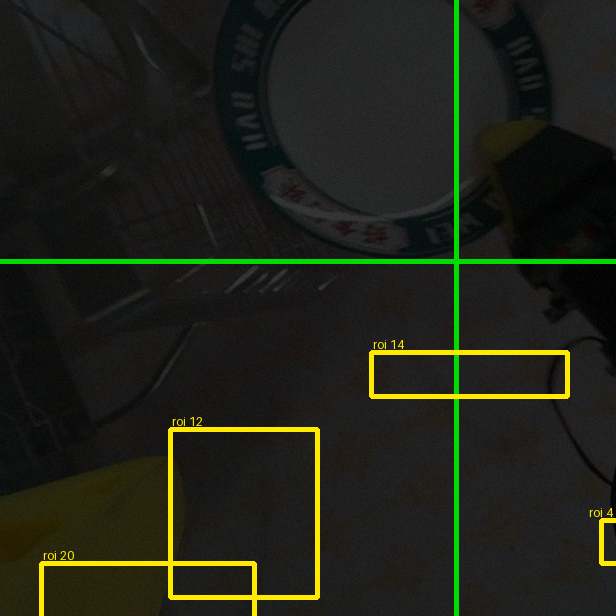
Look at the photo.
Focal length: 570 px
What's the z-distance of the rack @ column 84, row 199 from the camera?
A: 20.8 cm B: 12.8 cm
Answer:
A
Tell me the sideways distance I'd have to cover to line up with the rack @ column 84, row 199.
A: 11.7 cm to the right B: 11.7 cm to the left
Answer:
B
